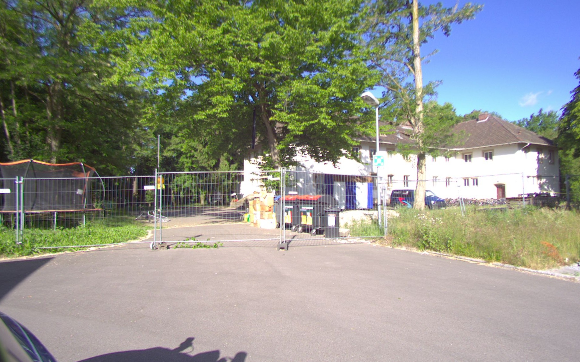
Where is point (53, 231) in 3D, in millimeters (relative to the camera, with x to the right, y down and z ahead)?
(-8425, 1739, 11202)

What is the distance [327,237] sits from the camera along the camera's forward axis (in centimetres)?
1068

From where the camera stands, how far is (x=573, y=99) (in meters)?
37.6

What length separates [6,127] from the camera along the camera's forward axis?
20.1m

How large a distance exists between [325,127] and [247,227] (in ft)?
18.9

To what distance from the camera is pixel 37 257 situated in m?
7.83

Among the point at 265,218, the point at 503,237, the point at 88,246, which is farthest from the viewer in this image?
the point at 265,218

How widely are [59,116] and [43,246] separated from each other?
14782mm

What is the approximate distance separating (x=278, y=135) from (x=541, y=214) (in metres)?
13.1

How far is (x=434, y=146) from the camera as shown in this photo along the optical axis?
19125 millimetres

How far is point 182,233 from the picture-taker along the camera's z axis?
13106mm

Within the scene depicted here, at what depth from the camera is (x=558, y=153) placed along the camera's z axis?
43.4 meters

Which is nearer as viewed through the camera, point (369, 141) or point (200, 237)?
point (200, 237)

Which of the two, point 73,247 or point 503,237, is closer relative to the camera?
point 503,237

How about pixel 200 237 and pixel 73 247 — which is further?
pixel 200 237

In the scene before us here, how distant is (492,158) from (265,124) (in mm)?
39799

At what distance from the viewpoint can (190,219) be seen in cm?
2344

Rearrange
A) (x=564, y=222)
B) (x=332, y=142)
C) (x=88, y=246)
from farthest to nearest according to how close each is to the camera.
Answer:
1. (x=332, y=142)
2. (x=88, y=246)
3. (x=564, y=222)

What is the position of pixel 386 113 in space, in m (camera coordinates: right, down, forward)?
(5.62, -3.85, 18.79)

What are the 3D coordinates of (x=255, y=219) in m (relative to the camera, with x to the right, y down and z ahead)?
(-1.61, 1.73, 14.72)

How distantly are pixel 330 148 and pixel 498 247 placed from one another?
1004cm

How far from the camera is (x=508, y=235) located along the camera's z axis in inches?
283

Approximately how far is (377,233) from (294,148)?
843cm
